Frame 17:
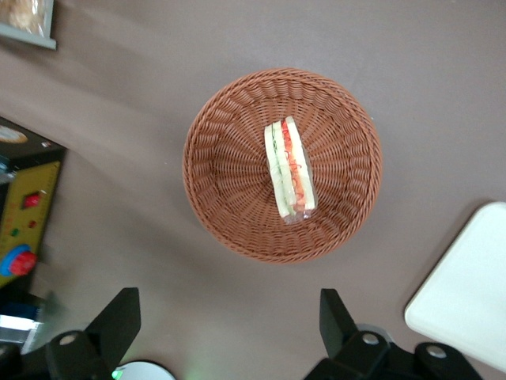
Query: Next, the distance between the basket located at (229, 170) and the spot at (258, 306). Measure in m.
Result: 0.270
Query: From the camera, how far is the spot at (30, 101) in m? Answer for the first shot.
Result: 0.516
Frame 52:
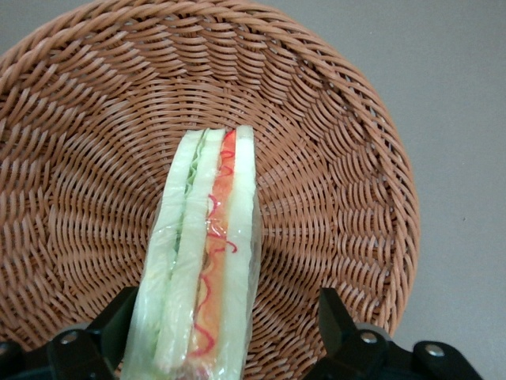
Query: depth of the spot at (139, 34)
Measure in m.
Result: 0.183
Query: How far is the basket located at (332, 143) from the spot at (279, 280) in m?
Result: 0.108
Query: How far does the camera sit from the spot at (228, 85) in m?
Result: 0.218
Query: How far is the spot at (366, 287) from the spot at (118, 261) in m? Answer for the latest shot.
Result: 0.180
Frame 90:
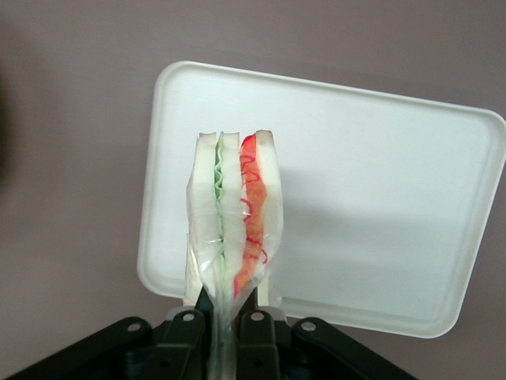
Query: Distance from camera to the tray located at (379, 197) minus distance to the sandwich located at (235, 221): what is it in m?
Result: 0.189
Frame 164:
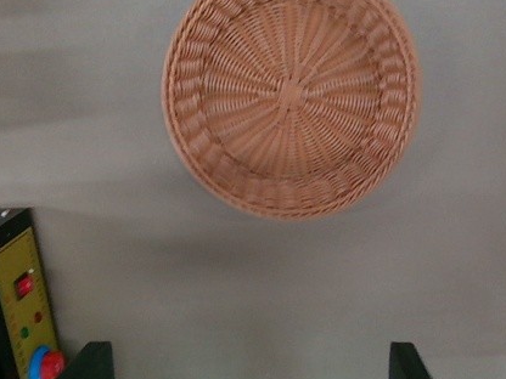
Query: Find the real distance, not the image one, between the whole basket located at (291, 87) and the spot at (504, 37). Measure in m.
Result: 0.270
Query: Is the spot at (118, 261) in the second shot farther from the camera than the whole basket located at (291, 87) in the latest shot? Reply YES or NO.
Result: NO
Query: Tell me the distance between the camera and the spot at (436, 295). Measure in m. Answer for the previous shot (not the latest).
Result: 0.359
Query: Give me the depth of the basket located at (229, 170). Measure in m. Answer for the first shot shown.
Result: 0.505
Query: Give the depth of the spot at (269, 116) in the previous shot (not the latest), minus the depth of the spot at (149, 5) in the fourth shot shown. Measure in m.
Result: -0.235
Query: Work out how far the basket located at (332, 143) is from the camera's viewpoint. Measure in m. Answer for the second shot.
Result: 0.212
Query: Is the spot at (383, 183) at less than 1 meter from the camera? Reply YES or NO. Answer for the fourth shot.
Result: YES
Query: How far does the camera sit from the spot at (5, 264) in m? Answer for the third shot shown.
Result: 0.376
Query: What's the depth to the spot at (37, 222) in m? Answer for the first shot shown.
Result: 0.537
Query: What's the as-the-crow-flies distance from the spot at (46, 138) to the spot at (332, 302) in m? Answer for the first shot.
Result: 0.579
